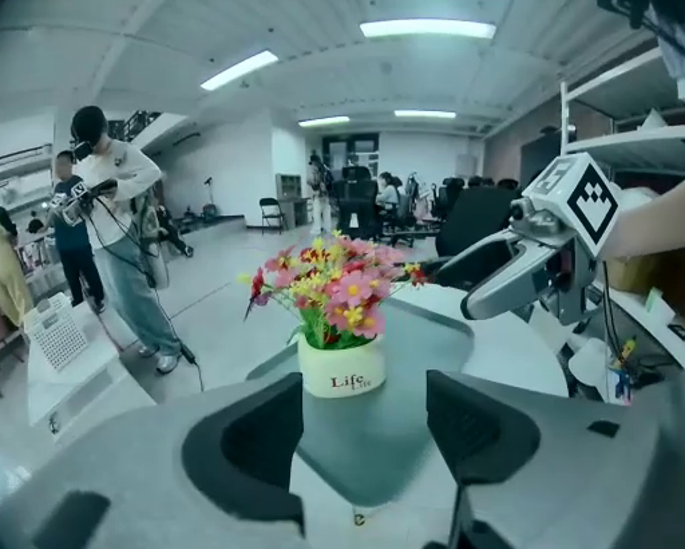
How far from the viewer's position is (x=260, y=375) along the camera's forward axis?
0.916 ft

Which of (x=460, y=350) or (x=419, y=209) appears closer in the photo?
(x=460, y=350)

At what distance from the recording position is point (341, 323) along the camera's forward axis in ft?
0.566

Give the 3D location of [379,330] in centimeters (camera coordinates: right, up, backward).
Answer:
(3.2, -4.9, -17.0)

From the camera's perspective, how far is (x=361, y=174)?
2.016m

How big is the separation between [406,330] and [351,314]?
24.3 centimetres

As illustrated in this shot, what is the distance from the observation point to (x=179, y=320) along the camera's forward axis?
1.505 m

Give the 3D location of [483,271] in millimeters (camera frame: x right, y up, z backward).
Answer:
(179, 5, -221)

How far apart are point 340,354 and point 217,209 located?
628.4 cm

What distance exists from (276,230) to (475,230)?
437.7 centimetres

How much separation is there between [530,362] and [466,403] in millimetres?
354

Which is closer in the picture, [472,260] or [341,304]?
[341,304]

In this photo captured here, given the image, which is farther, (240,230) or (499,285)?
(240,230)

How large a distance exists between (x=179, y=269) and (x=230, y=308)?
1.672 m

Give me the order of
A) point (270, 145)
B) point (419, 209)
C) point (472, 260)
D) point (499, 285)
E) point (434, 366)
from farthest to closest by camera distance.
1. point (270, 145)
2. point (419, 209)
3. point (434, 366)
4. point (472, 260)
5. point (499, 285)

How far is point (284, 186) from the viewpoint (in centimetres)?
455.5

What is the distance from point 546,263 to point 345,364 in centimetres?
22.6

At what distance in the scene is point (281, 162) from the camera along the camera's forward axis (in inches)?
170.41

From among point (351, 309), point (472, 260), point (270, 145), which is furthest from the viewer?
point (270, 145)

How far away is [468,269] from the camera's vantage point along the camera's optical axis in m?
0.228

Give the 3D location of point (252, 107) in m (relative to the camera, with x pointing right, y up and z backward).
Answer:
(-2.074, 3.660, -3.573)

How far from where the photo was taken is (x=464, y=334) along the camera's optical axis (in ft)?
1.109

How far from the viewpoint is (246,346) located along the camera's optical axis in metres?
1.288
